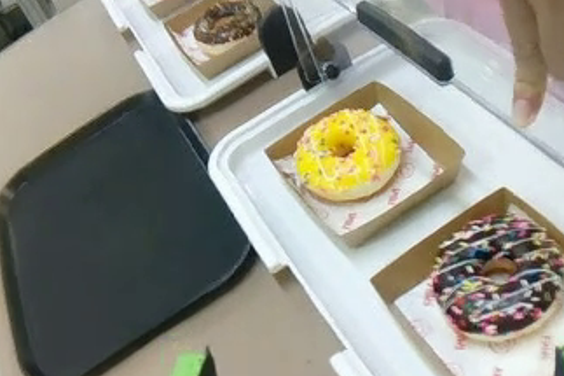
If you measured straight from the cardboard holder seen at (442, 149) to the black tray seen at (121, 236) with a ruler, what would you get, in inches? 12.9 in
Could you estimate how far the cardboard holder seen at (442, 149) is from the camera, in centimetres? 53.8 cm
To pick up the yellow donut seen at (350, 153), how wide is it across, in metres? 0.092 m
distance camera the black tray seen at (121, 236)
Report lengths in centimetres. 60.0 cm
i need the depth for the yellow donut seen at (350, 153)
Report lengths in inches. 22.6 in
